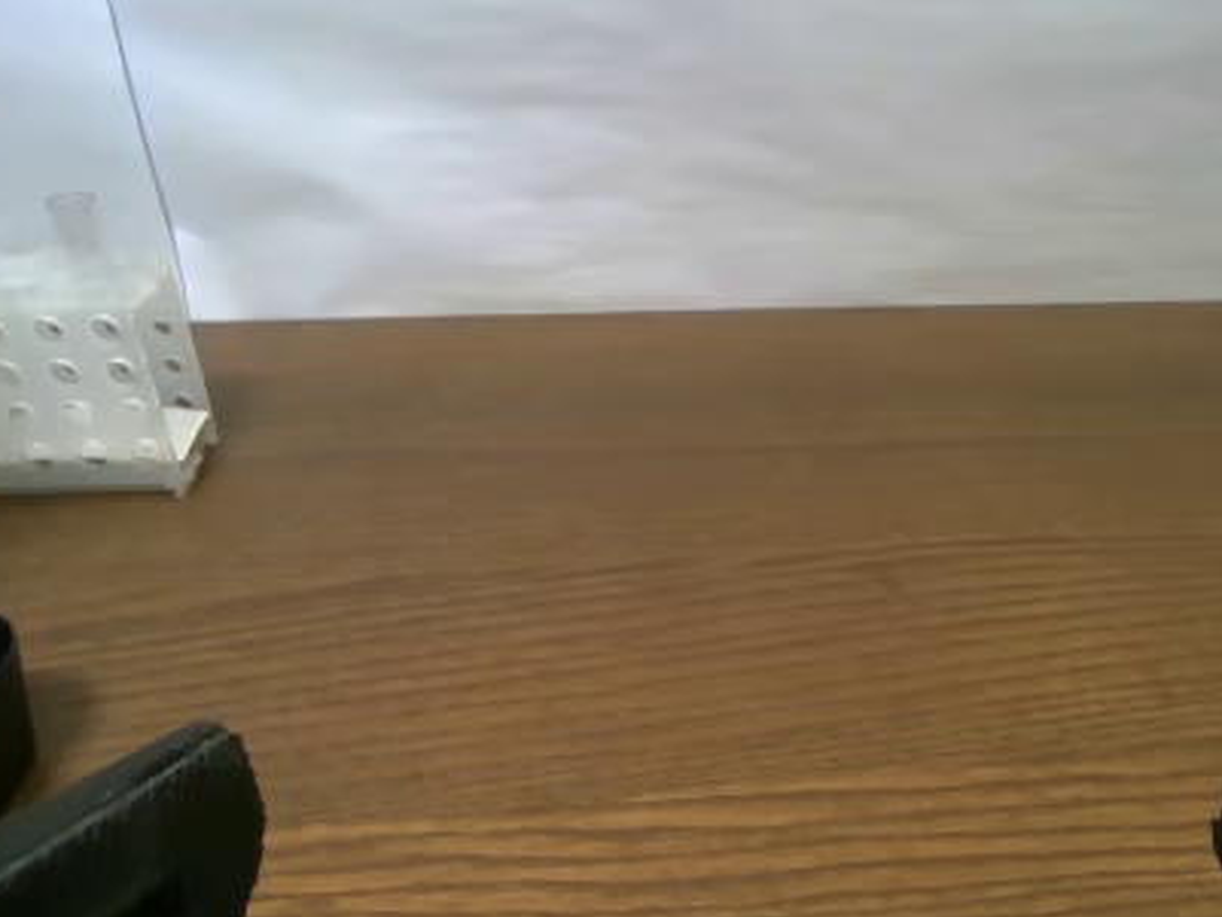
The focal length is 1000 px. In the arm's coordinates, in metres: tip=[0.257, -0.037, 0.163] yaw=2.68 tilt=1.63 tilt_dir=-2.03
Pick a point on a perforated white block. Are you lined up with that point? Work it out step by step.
Perforated white block: at (13, 385)
Going straight down, the gripper lands: below the picture
Offset right in the picture ≈ -0.312 m
Offset up in the picture ≈ 0.278 m
Picture right, in the arm's axes = (cos(yaw), sin(yaw)) = (cos(2.68), sin(2.68)) = (-0.895, 0.445)
Picture up, in the arm's axes = (-sin(yaw), cos(yaw)) = (-0.445, -0.895)
Move = offset right × picture right + offset up × picture up = -0.312 × (-0.895, 0.445) + 0.278 × (-0.445, -0.895) = (0.156, -0.388) m
New position = tip + move = (0.257, -0.037) + (0.156, -0.388) = (0.413, -0.425) m
Distance to move = √(0.156² + (-0.388)²) = 0.418 m
Lined up (within 0.02 m)? 0.418 ≥ 0.02, so no
